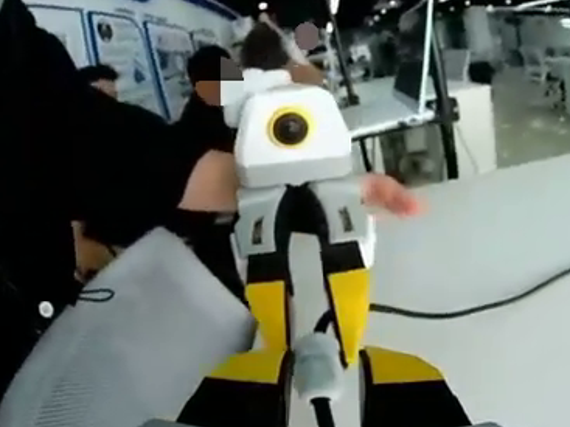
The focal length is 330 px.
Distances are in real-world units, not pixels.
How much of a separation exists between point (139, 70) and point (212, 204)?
7.247ft

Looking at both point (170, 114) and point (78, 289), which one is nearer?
point (78, 289)

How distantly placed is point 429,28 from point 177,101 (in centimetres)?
253.2

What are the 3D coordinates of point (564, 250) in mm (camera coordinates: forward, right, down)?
(334, 383, 60)

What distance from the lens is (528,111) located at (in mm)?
3419

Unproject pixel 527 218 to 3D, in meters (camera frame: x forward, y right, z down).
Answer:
(0.433, 0.392, 0.014)

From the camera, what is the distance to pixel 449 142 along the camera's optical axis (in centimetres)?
74.2

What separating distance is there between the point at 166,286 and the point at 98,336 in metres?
0.116

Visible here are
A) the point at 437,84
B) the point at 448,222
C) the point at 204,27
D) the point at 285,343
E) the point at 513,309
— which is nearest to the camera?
the point at 285,343

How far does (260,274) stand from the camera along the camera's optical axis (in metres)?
0.180

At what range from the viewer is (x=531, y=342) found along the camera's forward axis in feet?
0.812

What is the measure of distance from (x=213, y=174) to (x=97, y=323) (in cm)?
21.4

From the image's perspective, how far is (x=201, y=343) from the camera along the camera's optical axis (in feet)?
1.219

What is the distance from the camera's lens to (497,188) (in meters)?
0.549

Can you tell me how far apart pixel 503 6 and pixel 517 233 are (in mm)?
5924

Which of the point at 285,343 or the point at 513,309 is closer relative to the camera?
the point at 285,343

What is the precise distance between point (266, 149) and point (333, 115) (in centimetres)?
4.9

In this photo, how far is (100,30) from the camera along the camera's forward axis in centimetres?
162.4

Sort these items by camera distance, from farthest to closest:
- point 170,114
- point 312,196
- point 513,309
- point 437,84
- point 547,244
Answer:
point 170,114, point 437,84, point 547,244, point 513,309, point 312,196

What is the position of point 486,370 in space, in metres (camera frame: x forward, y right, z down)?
(0.247, 0.188, 0.155)

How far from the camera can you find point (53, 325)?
24.3 centimetres

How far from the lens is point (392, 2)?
4130mm

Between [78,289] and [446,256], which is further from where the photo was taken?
[446,256]
